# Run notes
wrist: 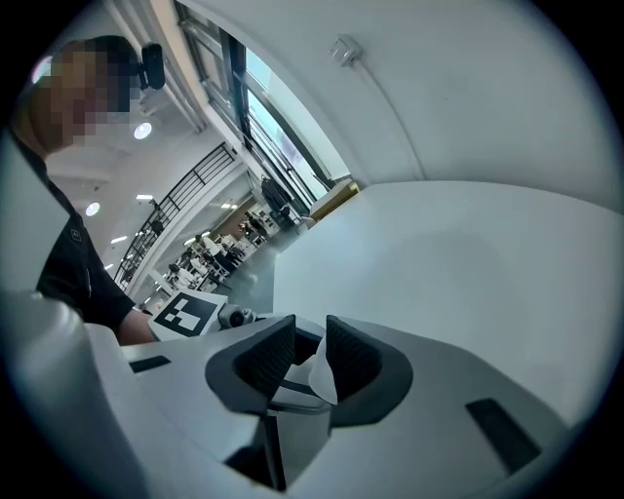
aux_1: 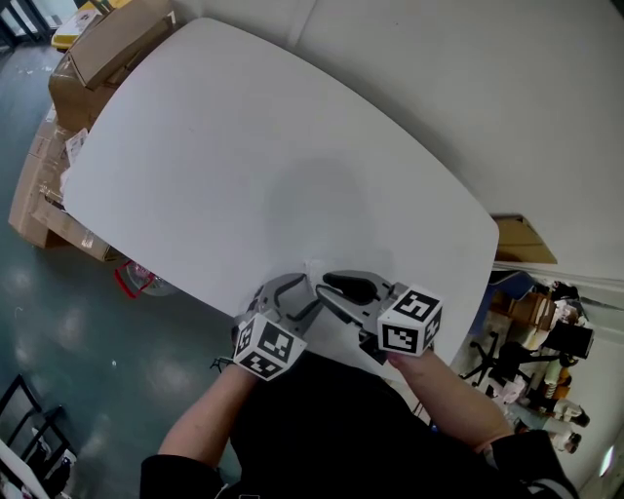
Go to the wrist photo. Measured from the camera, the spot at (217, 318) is 14 centimetres away.
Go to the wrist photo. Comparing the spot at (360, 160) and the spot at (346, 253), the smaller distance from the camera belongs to the spot at (346, 253).
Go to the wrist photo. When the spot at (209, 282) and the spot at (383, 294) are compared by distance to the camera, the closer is the spot at (383, 294).
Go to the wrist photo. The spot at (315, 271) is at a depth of 42 centimetres.
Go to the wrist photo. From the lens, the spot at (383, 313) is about 21 centimetres away.
